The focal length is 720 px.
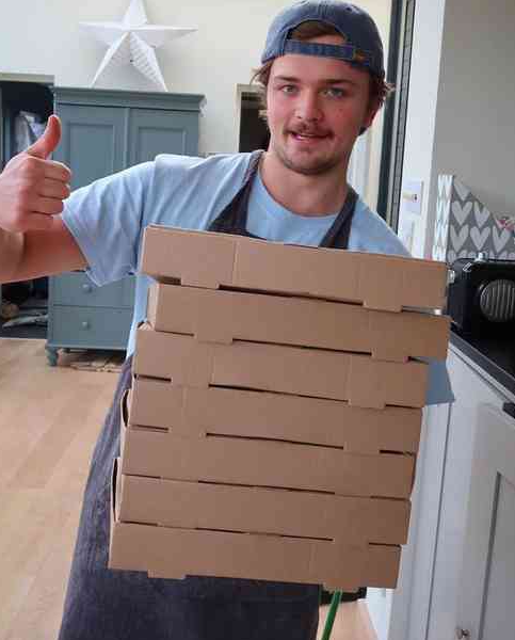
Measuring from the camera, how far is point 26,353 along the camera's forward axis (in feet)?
16.9

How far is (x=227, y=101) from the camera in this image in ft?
17.2

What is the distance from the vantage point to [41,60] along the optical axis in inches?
203

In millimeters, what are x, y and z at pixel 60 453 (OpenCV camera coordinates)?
(-937, 635, 3431)

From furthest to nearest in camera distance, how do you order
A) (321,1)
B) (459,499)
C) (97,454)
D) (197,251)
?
(459,499)
(97,454)
(321,1)
(197,251)

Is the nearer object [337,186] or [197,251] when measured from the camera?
[197,251]

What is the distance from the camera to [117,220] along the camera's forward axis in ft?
3.65

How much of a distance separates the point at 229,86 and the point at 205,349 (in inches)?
184

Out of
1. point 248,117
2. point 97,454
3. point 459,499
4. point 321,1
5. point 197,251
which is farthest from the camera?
point 248,117

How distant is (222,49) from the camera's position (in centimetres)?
514

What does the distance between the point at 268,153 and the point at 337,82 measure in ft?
0.60

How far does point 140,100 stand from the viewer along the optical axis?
4685 millimetres

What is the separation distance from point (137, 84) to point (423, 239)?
3.69 metres

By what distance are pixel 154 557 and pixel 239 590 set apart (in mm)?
288

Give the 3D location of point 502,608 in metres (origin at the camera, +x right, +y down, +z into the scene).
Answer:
(0.39, 0.45, 1.16)

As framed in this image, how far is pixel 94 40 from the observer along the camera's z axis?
5.10 meters

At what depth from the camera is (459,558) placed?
4.99 feet

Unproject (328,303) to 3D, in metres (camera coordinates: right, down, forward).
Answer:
(0.09, -0.02, 0.87)

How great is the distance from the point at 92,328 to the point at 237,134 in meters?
1.76

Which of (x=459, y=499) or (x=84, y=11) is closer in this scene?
(x=459, y=499)

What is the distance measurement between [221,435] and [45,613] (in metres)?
1.67

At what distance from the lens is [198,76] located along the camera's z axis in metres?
5.18

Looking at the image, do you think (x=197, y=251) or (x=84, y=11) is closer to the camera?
(x=197, y=251)
